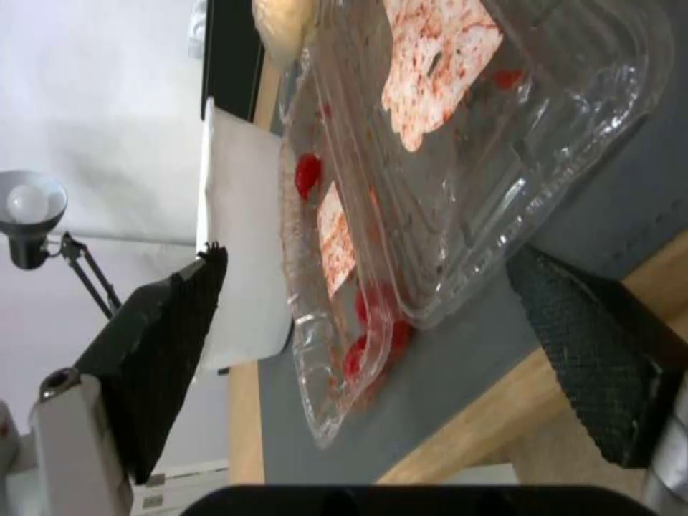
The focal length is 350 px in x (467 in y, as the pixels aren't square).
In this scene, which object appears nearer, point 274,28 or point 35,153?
point 274,28

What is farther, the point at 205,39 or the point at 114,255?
the point at 114,255

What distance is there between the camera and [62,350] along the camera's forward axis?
92.8 centimetres

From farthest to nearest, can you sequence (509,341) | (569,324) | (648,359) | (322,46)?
(322,46) > (509,341) > (569,324) > (648,359)

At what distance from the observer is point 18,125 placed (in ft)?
2.423

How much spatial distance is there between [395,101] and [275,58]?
8.88 inches

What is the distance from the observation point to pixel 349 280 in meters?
0.215

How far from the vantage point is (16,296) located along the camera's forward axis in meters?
0.890

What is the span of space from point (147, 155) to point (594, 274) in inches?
37.03

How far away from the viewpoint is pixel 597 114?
0.329 ft

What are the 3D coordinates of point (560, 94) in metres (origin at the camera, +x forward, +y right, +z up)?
(0.107, 0.066, 0.037)

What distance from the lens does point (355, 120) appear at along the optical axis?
21.0 cm

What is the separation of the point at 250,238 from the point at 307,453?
14.9 centimetres

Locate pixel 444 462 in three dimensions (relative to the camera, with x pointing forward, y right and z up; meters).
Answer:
(0.160, 0.046, -0.071)

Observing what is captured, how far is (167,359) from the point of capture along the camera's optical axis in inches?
3.36

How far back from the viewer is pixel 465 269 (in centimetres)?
13.3

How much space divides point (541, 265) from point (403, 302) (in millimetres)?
60

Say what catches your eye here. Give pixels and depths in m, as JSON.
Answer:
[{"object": "tray", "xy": [459, 142], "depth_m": 0.134}]
